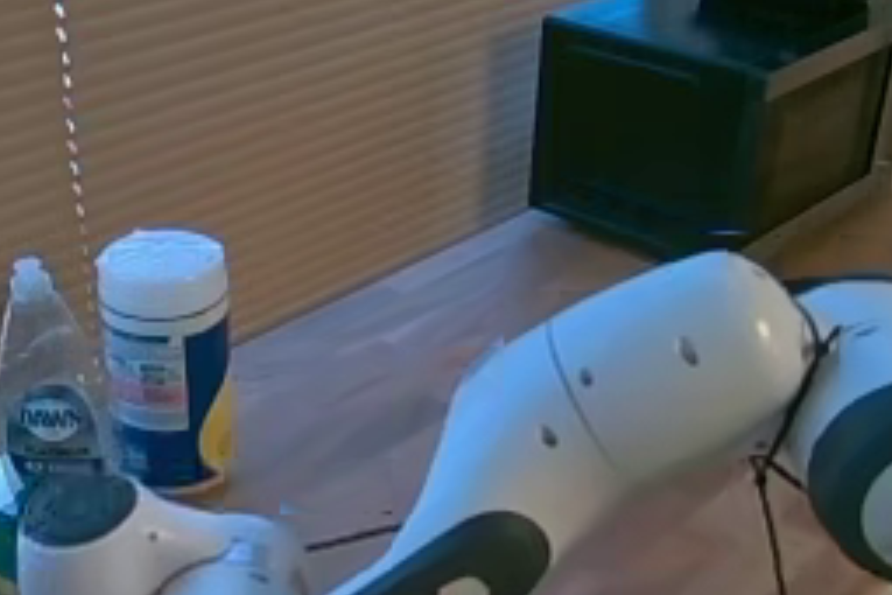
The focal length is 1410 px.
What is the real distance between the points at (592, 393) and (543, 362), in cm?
3.3
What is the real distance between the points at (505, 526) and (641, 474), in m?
0.076
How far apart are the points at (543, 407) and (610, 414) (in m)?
0.034
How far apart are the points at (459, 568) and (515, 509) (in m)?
0.042
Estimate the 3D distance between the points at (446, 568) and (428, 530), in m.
0.023
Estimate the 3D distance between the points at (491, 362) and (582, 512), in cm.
9.5
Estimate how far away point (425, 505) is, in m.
0.740
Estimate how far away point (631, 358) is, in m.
0.706
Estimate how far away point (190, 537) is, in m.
0.834
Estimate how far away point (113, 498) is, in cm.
82.8
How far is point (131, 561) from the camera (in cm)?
82.3
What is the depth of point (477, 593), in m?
0.730
